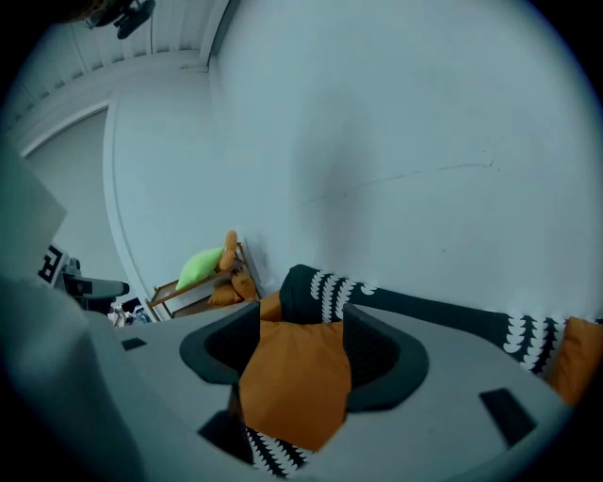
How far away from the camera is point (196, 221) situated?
911 millimetres

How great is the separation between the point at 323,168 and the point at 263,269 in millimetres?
956

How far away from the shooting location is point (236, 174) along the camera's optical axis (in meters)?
0.93

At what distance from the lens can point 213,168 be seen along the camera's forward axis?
944 mm

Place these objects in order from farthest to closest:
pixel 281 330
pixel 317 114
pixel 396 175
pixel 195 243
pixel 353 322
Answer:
pixel 195 243 → pixel 281 330 → pixel 317 114 → pixel 396 175 → pixel 353 322

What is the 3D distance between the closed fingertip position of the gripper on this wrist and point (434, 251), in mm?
299

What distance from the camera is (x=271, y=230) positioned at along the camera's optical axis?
0.77m

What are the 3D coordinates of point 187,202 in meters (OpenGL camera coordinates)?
(-0.851, 0.275, -0.860)

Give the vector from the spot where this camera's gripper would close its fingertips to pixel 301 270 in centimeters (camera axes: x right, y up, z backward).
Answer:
(0.0, -8.0, -50.3)

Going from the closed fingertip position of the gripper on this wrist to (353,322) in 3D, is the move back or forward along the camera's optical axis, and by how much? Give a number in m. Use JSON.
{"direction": "back", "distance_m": 0.034}

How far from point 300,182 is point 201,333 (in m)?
0.49

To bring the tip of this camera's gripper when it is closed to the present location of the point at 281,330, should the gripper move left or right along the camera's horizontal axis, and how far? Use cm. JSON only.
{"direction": "left", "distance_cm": 6.2}

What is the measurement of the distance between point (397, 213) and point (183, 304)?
4.391 feet

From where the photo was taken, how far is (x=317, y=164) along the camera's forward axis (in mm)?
386

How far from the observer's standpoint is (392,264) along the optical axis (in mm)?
311

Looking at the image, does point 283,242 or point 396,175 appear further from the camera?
point 283,242

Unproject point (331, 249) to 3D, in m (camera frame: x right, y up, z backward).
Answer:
(0.096, -0.033, -0.468)

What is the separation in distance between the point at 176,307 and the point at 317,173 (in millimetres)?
1270

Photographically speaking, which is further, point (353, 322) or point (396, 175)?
point (396, 175)

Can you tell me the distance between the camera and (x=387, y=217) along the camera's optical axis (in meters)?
0.29

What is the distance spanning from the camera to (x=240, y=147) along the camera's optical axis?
748 millimetres

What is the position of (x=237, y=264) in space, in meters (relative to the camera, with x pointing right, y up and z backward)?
(-0.397, -0.147, -0.822)

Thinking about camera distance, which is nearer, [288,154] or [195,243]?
[288,154]

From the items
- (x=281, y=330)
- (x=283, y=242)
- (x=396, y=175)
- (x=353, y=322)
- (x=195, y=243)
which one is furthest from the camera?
(x=195, y=243)

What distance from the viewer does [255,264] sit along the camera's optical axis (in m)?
1.20

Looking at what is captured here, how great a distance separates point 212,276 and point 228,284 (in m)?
0.14

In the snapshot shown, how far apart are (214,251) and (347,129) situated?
0.84 m
